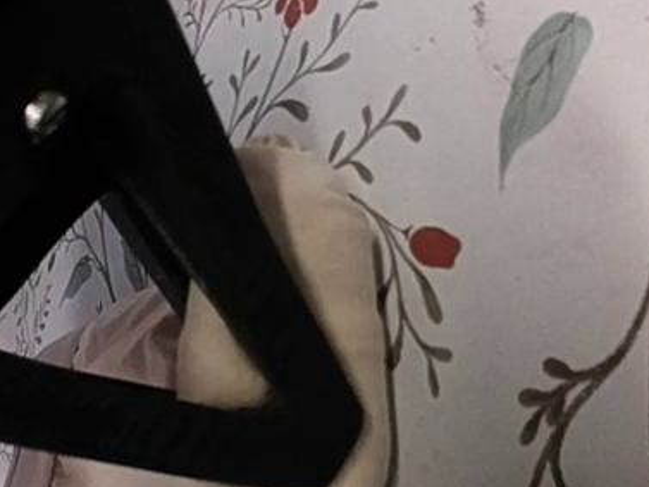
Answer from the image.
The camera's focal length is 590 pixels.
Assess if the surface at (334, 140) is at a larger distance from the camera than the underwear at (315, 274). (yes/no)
Yes
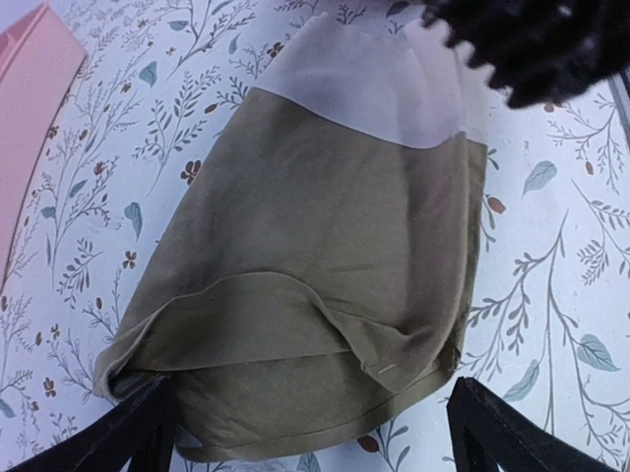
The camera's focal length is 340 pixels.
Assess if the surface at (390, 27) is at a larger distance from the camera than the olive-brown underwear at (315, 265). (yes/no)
Yes
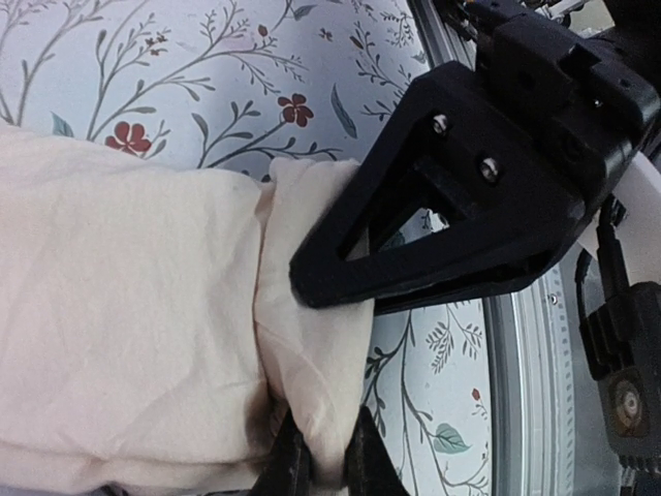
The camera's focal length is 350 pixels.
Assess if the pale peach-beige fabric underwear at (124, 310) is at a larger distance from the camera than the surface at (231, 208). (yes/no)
No
